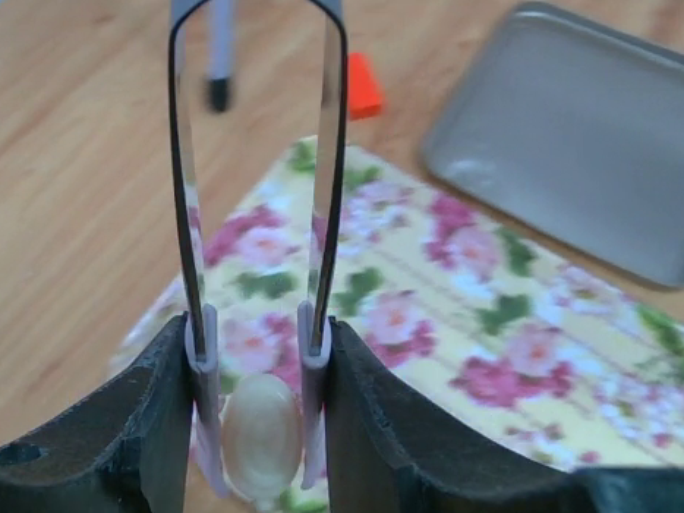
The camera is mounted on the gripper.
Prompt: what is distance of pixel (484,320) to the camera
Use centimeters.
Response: 38.1 cm

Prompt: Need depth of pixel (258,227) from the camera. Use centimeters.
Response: 40.1 cm

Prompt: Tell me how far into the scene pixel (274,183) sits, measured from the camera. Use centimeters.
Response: 40.9 cm

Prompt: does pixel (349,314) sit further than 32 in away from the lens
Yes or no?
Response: No

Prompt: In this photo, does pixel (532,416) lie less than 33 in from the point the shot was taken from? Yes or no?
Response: Yes

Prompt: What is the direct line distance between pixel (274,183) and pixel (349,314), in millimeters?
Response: 99 mm

